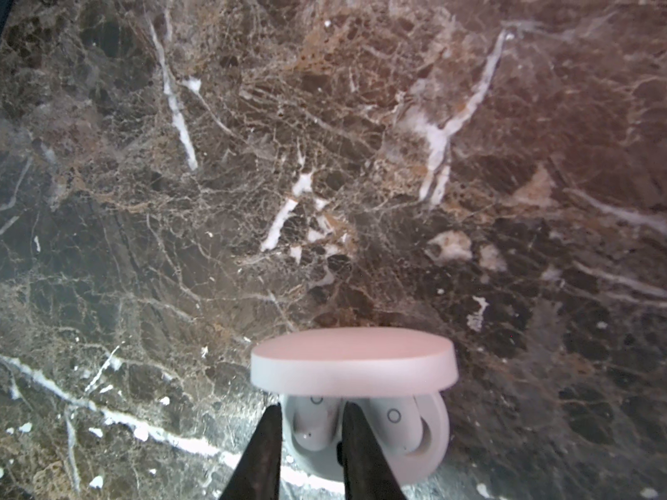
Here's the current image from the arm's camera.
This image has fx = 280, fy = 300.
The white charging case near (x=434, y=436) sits 9.4 centimeters from the camera.
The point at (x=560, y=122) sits 11.5 centimeters from the camera.
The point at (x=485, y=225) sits 11.6 centimeters from the camera.
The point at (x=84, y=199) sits 14.7 centimeters from the camera.
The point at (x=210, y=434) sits 12.3 centimeters from the camera.
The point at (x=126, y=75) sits 15.0 centimeters from the camera.
